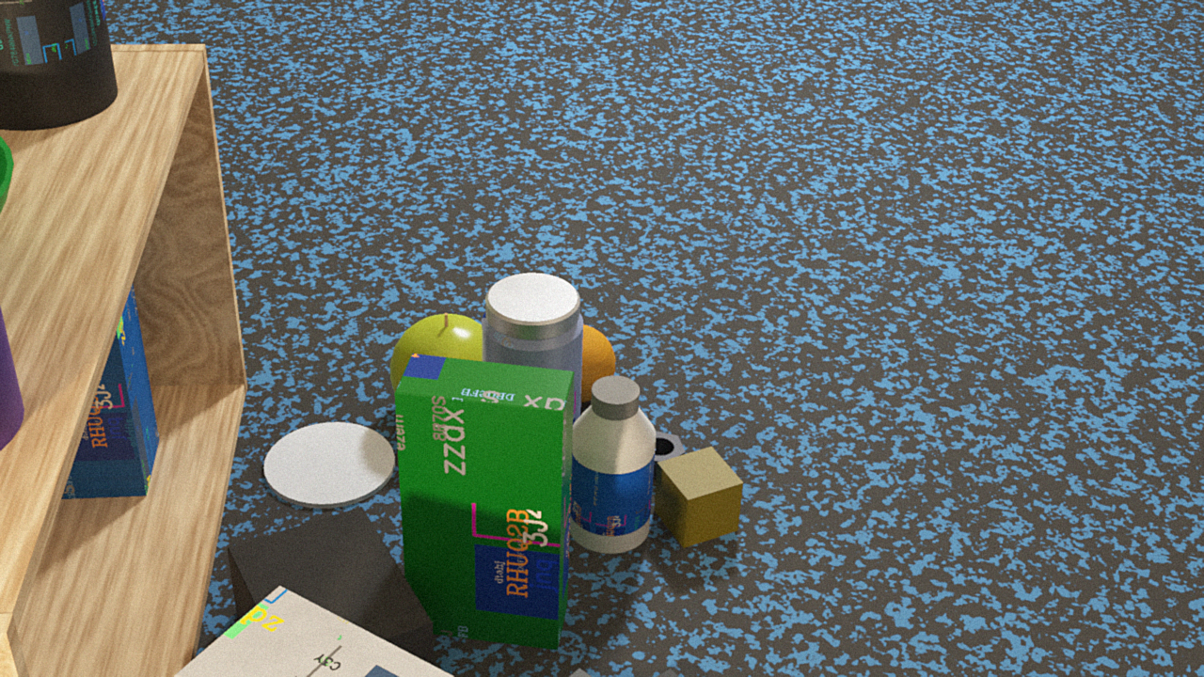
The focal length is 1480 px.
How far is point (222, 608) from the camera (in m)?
0.911
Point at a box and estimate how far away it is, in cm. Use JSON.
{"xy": [486, 496], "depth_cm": 83.0}
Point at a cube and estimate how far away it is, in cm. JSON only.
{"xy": [698, 496], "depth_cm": 95.1}
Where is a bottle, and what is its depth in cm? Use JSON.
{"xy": [611, 469], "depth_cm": 92.4}
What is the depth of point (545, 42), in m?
1.647
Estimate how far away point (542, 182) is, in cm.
137.8
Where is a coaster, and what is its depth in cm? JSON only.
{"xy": [329, 464], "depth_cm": 102.2}
